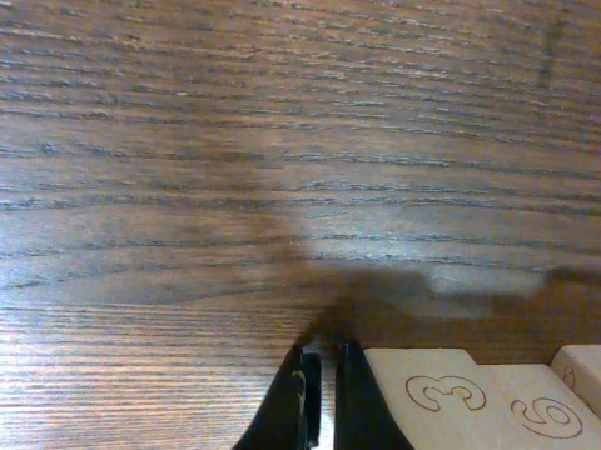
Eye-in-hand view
1. As seen in the photo, which lies farther from the camera: pixel <331, 364> or pixel <262, 176>?
Pixel <331, 364>.
2. Guess how far pixel <88, 316> is from the lens. Use inches.
Roughly 3.3in.
3. Measure the straight-line distance from pixel <262, 176> to pixel <144, 64>. Use inches.
Roughly 1.1in.
4. Tell me how far into the scene pixel <144, 64> sits, measured from the camera. Use inches.
Roughly 2.6in.
5. What is the distance between pixel <331, 364> and pixel <210, 230>, measured point to point in inches?
Roughly 1.8in.
6. Using depth, how far is pixel <88, 316> from pixel <385, 183> in inches?
Roughly 2.6in.
